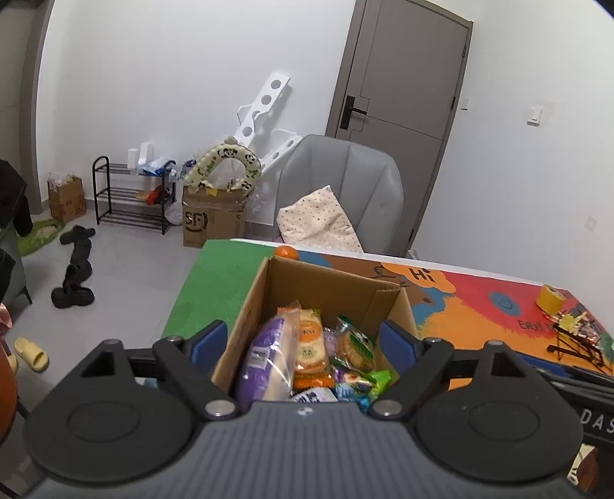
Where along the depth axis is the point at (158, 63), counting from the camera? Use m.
about 1.431 m
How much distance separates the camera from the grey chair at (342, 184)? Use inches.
about 42.6 in
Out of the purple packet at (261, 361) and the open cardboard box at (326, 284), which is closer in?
the purple packet
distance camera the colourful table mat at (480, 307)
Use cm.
about 49.3 cm
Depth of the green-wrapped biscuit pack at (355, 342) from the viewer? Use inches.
about 11.5 in
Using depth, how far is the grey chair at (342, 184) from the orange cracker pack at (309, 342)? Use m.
about 0.901 m
